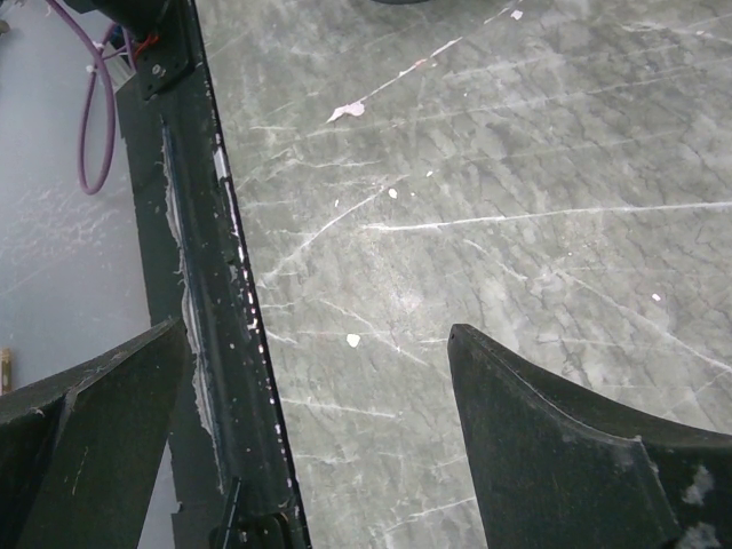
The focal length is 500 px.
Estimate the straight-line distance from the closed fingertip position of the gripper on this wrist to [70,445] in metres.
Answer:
0.076

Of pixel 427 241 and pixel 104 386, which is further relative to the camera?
pixel 427 241

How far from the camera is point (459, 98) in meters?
0.343

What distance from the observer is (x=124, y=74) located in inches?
21.12

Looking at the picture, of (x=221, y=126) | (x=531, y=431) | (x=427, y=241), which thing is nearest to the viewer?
(x=531, y=431)

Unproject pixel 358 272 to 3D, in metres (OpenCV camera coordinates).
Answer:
(-0.006, -0.001, 0.356)

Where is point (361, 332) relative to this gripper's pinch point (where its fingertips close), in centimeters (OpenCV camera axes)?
(1.2, 2.2, 19.7)

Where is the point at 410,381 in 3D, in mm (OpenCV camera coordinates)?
(28, 69, 324)

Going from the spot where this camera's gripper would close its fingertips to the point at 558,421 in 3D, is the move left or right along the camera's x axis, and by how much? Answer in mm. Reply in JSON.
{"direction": "right", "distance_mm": 45}

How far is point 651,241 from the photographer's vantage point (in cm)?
27.6

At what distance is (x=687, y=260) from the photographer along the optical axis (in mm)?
267

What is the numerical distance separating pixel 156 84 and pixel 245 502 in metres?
0.410

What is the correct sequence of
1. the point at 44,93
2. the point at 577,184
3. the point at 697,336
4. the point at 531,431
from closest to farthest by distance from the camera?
the point at 531,431 < the point at 697,336 < the point at 577,184 < the point at 44,93

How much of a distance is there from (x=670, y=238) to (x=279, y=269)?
258mm

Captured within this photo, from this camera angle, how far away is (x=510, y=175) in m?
0.317

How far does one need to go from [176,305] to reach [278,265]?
0.368ft

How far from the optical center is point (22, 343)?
1.780 ft

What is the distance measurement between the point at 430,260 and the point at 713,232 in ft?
0.498

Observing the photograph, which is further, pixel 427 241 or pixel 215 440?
pixel 215 440

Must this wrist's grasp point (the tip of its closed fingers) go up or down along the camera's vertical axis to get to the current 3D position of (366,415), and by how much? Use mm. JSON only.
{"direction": "down", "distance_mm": 76}

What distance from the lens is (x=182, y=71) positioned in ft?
1.571

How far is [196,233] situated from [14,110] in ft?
1.471

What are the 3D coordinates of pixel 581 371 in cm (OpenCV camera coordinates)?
(11.8, 5.3, 28.0)

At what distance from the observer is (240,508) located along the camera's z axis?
13.97 inches

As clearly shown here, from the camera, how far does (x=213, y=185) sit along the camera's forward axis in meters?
0.439

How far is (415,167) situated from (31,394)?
29.6cm
